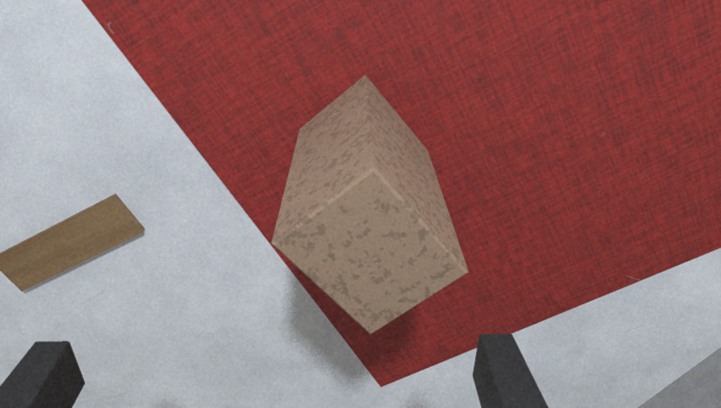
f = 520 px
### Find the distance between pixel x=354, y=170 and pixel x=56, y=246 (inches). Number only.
7.4

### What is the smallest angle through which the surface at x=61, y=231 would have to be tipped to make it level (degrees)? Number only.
0

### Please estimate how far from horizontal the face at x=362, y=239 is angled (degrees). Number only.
0

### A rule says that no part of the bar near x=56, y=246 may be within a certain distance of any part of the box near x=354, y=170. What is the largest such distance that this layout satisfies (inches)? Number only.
3.7

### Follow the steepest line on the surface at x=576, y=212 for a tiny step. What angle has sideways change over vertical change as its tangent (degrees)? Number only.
90

